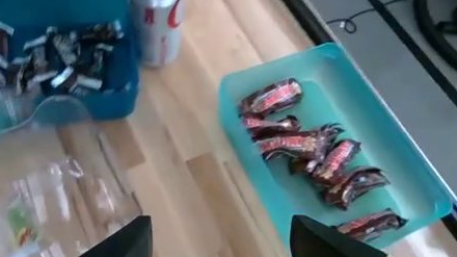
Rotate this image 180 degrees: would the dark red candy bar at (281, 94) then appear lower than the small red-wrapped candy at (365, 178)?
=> Yes
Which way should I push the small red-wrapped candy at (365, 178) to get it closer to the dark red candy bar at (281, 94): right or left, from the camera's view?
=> Left
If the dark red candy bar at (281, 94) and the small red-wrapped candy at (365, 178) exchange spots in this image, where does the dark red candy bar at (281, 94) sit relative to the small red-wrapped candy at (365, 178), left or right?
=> Right
